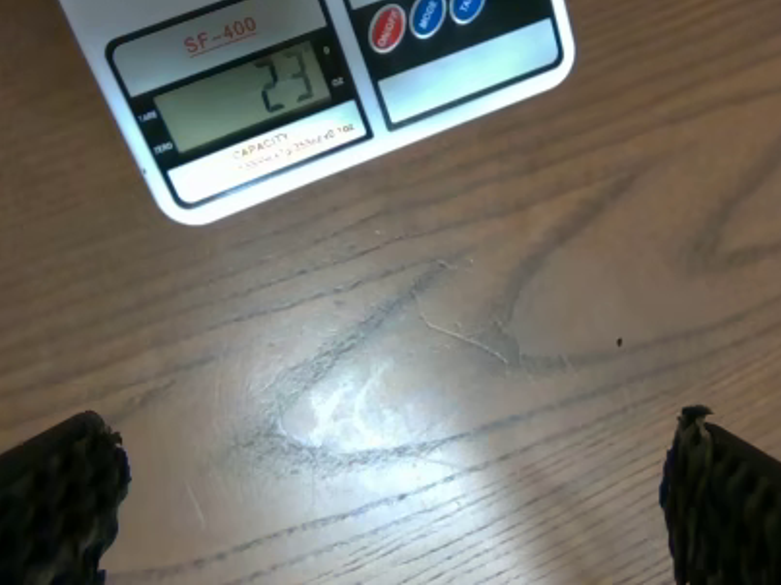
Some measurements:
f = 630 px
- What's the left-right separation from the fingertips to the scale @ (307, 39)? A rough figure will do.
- Left: 1 in.
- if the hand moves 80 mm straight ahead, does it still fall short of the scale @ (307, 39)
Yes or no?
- Yes.
